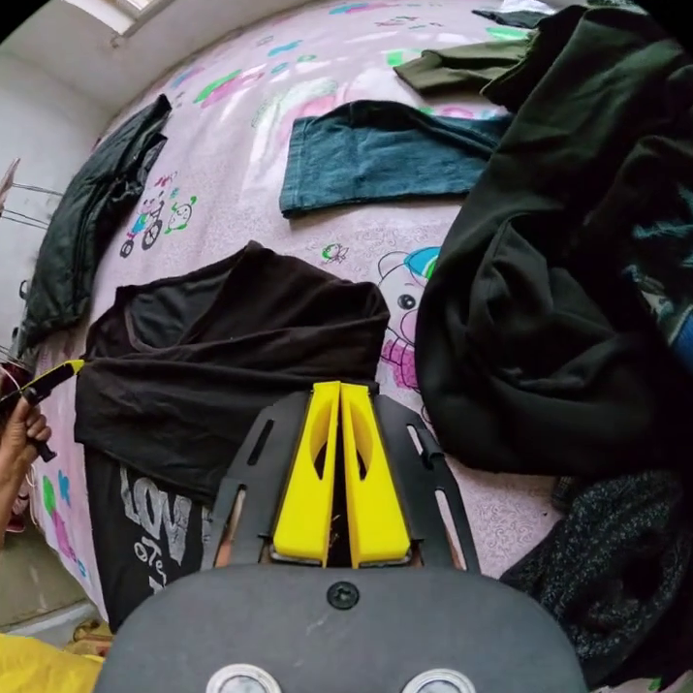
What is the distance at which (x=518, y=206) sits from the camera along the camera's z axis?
0.560 feet

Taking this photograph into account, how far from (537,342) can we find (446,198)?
16.0cm

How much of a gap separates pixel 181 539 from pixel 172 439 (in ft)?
0.388

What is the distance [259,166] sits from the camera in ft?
1.041

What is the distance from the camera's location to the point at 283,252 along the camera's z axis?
0.270 metres

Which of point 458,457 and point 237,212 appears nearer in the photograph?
point 458,457

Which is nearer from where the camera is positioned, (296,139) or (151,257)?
(296,139)

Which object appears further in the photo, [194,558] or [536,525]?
[194,558]

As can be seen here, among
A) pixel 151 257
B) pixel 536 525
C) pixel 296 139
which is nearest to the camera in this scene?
pixel 536 525

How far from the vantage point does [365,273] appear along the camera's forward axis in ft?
0.767

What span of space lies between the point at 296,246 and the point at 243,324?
9.4 centimetres

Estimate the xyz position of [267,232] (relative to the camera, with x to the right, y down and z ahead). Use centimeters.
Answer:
(-8.5, -12.8, 28.3)

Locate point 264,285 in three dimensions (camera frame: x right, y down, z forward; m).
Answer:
(-0.080, -0.061, 0.259)

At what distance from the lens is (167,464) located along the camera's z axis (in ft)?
0.801

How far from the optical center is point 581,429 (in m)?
0.124

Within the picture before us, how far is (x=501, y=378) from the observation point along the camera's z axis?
15.6cm

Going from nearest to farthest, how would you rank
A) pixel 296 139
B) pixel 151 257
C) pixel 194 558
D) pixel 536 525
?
pixel 536 525, pixel 194 558, pixel 296 139, pixel 151 257

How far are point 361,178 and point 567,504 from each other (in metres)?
0.335

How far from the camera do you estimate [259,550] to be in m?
0.049

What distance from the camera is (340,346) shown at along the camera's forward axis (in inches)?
8.05

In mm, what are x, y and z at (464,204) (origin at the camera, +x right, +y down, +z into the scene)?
(102, -126, 210)

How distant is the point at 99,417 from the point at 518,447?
1.778 ft

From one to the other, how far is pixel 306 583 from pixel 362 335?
0.552 feet
